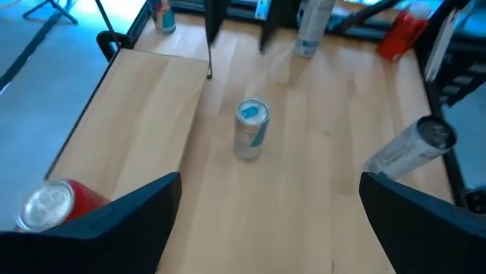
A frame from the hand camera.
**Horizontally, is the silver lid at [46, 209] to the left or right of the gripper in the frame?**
Left.

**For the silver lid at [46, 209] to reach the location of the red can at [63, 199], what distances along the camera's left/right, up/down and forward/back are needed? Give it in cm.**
Right: 1.1 centimetres; up: 0.9 centimetres; forward: 0.8 centimetres.

